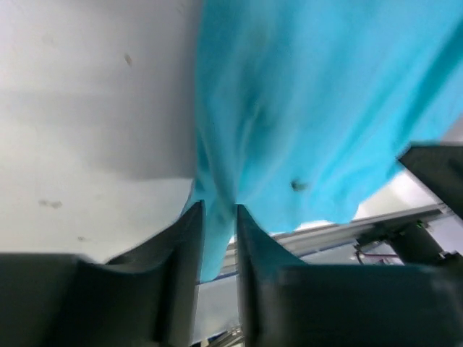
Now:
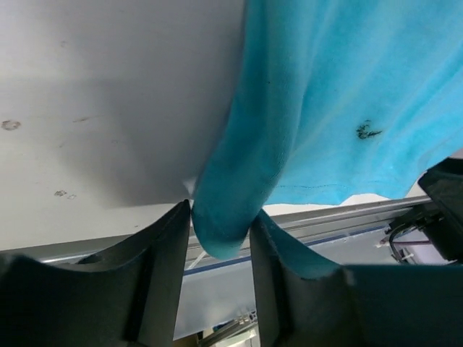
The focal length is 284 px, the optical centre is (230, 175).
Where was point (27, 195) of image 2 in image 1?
[59, 241]
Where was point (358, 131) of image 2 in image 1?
[292, 184]
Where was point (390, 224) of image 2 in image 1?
[357, 240]
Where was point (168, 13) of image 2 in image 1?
[149, 143]
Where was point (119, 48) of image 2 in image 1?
[122, 162]
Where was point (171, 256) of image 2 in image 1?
on the gripper
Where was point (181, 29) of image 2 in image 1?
[158, 148]
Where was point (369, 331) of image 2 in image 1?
on the gripper
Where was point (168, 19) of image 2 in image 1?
[149, 145]
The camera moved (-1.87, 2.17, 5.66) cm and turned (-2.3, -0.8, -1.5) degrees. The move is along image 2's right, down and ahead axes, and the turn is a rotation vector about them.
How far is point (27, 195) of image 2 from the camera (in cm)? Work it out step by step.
Match in image 1: (59, 241)
Lens distortion: small
Without the rotation = (59, 241) rotated by (2.3, 0.8, 1.5) degrees = (64, 224)
Disparity in x = 64 - 27 = 37 px
Pixels from centre = 64 - 230 = -166 px
Depth = (focal length * move right - pixels from centre * move ahead) / disparity = (284 * (-1.87) - (-166) * 5.66) / 37 = (-531.08 - (-939.56)) / 37 = 408.48 / 37 = 11.0 cm
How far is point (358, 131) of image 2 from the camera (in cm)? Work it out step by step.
Match in image 1: (292, 184)
Lens distortion: small
Without the rotation = (292, 184) rotated by (2.3, 0.8, 1.5) degrees = (296, 174)
Disparity in x = 296 - 358 = -62 px
Pixels from centre = 296 - 230 = 66 px
Depth = (focal length * move right - pixels from centre * move ahead) / disparity = (284 * (-1.87) - 66 * 5.66) / (-62) = (-531.08 - 373.56) / (-62) = -904.64 / (-62) = 14.6 cm
